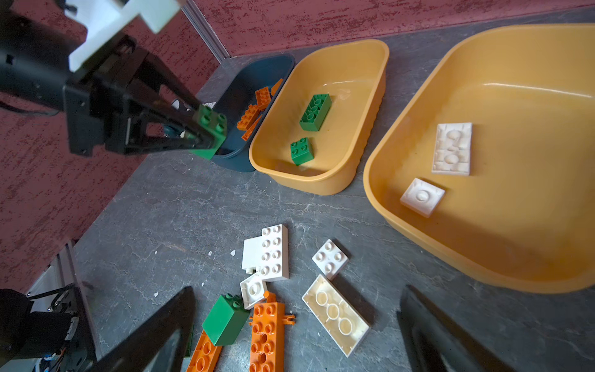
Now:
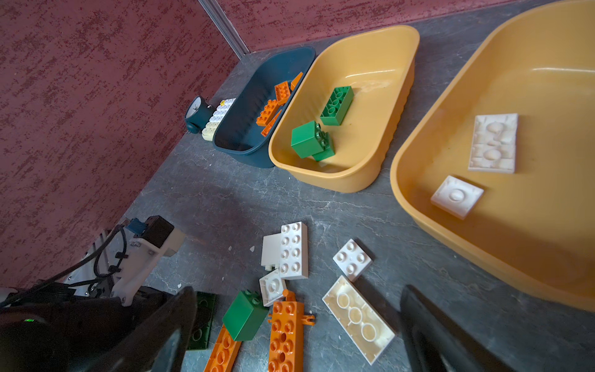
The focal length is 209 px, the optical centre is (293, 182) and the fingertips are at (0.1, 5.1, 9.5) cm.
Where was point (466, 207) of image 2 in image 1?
[431, 206]
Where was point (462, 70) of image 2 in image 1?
[426, 82]
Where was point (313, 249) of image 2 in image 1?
[293, 250]
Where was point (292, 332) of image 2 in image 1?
[273, 333]
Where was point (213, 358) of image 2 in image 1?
[193, 366]
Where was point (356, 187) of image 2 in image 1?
[333, 189]
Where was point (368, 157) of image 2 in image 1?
[344, 161]
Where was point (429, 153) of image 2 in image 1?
[398, 157]
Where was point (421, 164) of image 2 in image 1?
[392, 167]
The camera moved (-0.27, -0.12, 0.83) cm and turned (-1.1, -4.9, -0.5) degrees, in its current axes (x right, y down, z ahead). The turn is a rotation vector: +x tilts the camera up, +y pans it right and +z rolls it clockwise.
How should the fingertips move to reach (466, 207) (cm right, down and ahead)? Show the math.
Same point in image 1: (431, 206)
Lens distortion: small
Corrected for the turn = (431, 206) rotated by (1.1, 4.9, 0.5) degrees = (458, 205)
Shift in x = 458 − 466 = -8 px, too small to triangulate
Depth by eye ≈ 20.0 cm
Right of the camera ≈ 16.7 cm
Down from the camera ≈ 2.2 cm
Offset = (right, down, depth) − fingertips = (16.7, 2.2, 20.0) − (0.1, 5.1, 9.5) = (16.6, -2.9, 10.5) cm
Is that point where the fingertips would close? no
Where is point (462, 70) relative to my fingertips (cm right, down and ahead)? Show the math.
Same point in image 1: (426, 82)
Lens distortion: small
Corrected for the turn = (426, 82) rotated by (1.1, 4.9, 0.5) degrees = (455, 72)
Shift in x = 455 − 462 = -7 px, too small to triangulate
Depth by eye ≈ 21.4 cm
Right of the camera ≈ 17.4 cm
Down from the camera ≈ -10.7 cm
Offset = (right, down, depth) − fingertips = (17.4, -10.7, 21.4) − (0.1, 5.1, 9.5) = (17.3, -15.8, 11.9) cm
Is that point where the fingertips would close? no
